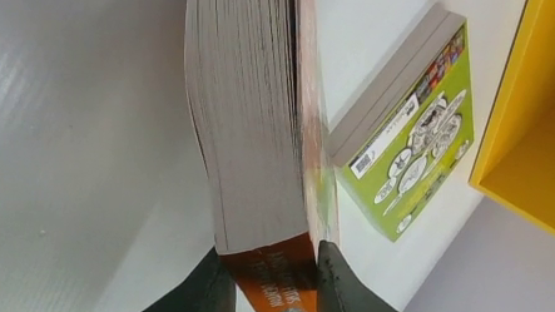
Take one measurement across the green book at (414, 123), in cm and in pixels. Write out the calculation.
Physical span ≈ 13.2 cm
Opposite edges: (355, 198), (468, 57)
Span in the image = √((468 - 355)² + (198 - 57)²) = 181 px
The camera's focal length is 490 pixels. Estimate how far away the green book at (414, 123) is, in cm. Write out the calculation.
Distance from the camera = focal length × physical span / span in the image = 490 × 13.2 / 181 = 35.7 cm
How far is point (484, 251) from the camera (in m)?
0.781
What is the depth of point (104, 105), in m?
0.192
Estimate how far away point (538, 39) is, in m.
0.481
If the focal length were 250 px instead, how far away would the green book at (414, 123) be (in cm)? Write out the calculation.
Distance from the camera = focal length × physical span / span in the image = 250 × 13.2 / 181 = 18.2 cm
